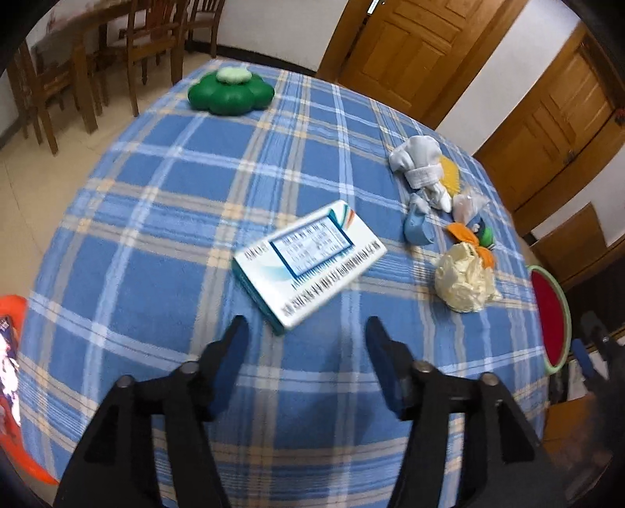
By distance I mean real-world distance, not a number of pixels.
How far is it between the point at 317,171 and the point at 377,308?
125 mm

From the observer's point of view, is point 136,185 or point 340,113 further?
point 340,113

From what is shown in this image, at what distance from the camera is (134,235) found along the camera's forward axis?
127mm

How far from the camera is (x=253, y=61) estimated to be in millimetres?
1459

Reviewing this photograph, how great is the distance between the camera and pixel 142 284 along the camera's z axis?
0.117 metres

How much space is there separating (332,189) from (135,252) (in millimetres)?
158

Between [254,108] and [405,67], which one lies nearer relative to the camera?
[254,108]

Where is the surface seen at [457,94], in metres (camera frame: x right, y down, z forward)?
(1.001, -1.109, 1.111)

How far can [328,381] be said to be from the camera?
126 millimetres

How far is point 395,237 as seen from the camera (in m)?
0.194

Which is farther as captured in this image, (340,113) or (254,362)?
(340,113)

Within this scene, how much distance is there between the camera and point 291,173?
0.191 m

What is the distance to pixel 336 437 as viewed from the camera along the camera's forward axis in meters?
0.110

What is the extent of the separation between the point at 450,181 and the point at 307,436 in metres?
0.306

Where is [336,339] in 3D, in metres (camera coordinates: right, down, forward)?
(0.016, 0.049, 0.139)

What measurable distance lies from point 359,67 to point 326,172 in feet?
6.586

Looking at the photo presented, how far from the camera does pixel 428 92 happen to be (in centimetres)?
135.5
